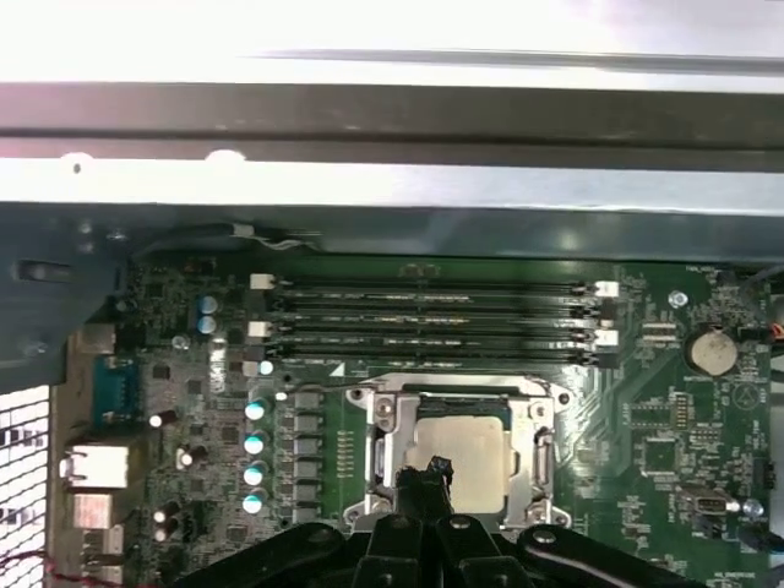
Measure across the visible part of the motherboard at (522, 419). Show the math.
Real span ≈ 30.7 cm
Opposite edges: (94, 418), (768, 421)
Span in the image = √((768 − 94)² + (421 − 418)²) = 674 px
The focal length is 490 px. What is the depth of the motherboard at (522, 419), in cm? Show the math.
Depth = focal length × real span / span in the image = 490 × 30.7 / 674 = 22.3 cm
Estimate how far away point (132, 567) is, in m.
0.216
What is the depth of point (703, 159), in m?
0.074
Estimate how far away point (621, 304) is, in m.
0.224
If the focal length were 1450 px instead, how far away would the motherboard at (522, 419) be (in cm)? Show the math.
Depth = focal length × real span / span in the image = 1450 × 30.7 / 674 = 66.0 cm
